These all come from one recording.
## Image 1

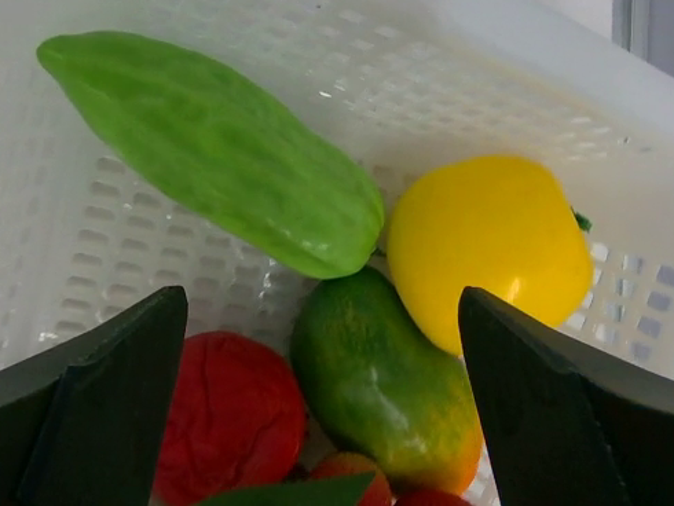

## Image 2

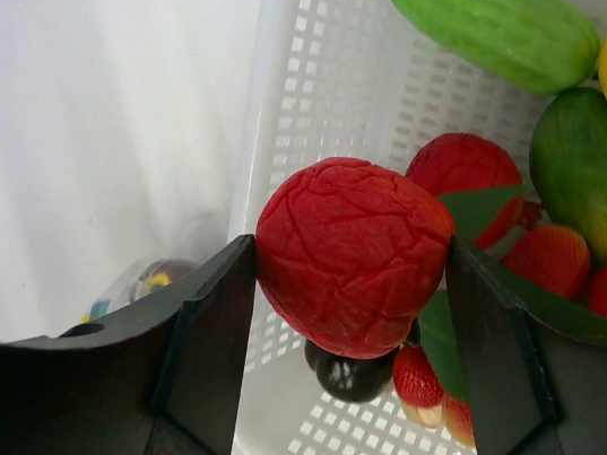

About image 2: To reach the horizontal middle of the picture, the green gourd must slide left.
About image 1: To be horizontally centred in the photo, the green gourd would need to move right.
